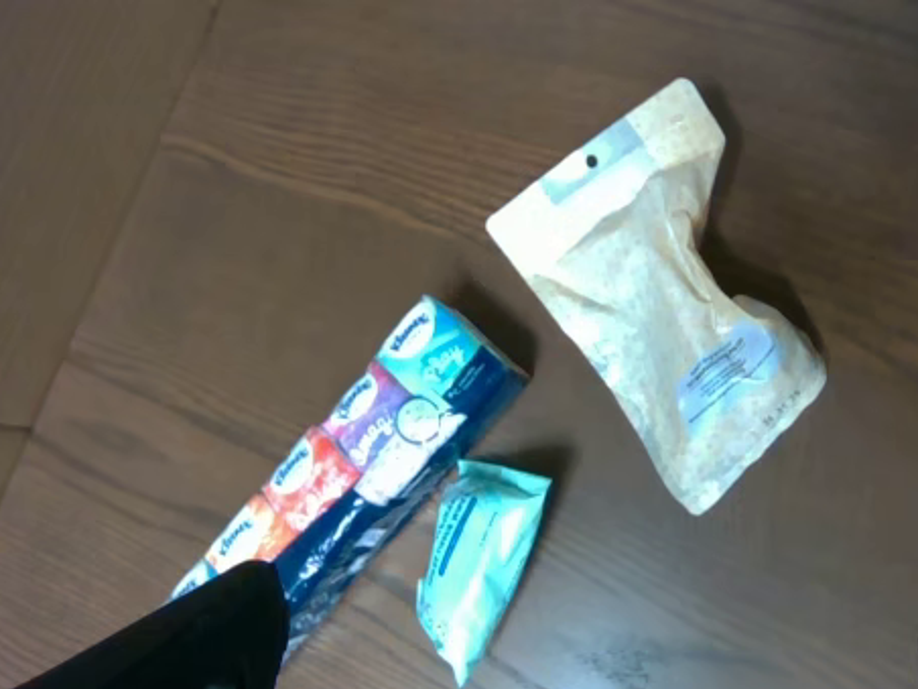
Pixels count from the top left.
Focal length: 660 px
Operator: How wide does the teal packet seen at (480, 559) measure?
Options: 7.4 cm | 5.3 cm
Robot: 5.3 cm
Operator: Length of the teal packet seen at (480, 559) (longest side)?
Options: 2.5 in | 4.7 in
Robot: 4.7 in
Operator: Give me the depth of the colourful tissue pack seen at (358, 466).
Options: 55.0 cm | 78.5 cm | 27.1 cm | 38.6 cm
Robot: 38.6 cm
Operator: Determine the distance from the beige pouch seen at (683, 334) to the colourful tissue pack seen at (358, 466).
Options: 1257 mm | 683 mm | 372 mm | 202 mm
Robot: 202 mm
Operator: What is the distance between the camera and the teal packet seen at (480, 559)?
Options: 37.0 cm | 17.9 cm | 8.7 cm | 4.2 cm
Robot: 37.0 cm
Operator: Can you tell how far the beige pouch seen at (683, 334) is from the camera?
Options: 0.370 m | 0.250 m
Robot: 0.370 m
